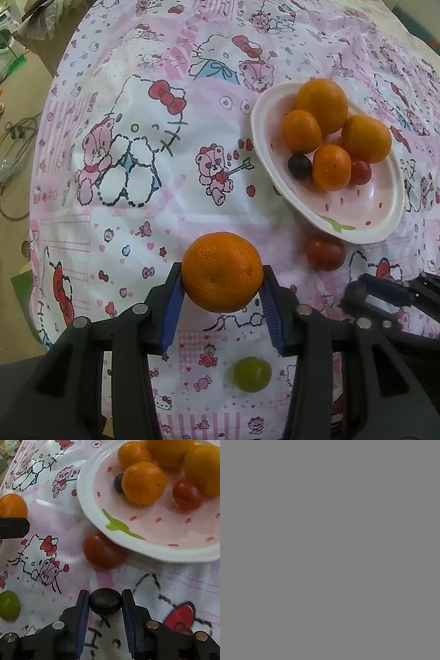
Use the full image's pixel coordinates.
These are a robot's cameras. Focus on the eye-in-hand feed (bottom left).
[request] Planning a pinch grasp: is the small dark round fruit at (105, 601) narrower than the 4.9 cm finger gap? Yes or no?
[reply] yes
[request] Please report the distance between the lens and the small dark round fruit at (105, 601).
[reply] 11 cm
